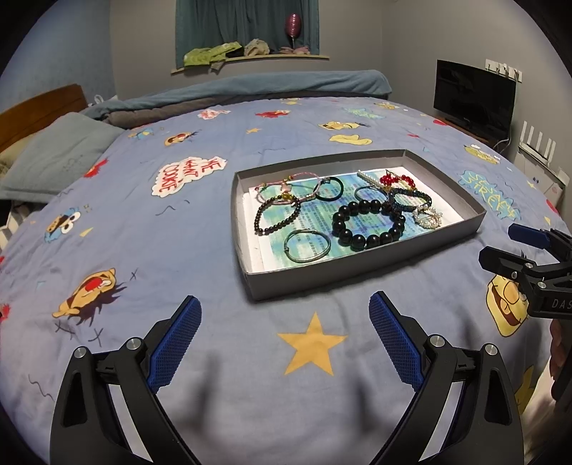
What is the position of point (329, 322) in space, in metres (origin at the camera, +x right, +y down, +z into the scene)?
(0.034, 0.067, 0.162)

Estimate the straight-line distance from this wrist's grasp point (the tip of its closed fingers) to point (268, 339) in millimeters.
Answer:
51

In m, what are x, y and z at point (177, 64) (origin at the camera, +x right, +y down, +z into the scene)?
(-1.059, -1.676, 1.453)

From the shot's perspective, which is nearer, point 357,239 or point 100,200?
point 357,239

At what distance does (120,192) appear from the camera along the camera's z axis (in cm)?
35.1

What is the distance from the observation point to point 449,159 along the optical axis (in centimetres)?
38.6

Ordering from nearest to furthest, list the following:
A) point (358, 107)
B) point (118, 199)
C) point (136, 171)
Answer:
point (118, 199), point (136, 171), point (358, 107)

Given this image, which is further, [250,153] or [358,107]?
[358,107]

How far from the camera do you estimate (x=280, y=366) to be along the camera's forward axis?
14.0cm

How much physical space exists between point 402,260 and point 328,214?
0.105 metres

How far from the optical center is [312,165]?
1.035 feet

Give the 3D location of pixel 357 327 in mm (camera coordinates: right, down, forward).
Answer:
(56, 72, 158)

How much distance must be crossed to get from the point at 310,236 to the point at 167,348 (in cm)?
18.3

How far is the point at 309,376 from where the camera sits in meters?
0.135

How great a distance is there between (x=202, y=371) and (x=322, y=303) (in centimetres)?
11.0

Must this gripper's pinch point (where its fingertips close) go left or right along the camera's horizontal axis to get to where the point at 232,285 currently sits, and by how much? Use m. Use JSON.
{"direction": "left", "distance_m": 0.049}

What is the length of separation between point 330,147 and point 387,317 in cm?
40.1

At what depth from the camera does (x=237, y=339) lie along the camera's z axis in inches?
6.07

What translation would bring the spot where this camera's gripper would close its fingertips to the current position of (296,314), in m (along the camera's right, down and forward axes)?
(0.008, 0.027, 0.037)

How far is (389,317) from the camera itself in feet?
0.283

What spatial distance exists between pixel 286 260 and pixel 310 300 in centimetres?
5.0

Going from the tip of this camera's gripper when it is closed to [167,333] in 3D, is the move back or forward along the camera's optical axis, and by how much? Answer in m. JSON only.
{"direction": "back", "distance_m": 0.054}

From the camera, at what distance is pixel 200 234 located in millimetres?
250

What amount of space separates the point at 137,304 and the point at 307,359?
0.165 meters

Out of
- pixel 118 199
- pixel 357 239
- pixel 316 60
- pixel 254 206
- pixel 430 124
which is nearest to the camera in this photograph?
pixel 357 239

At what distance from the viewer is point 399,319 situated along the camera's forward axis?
0.082 metres
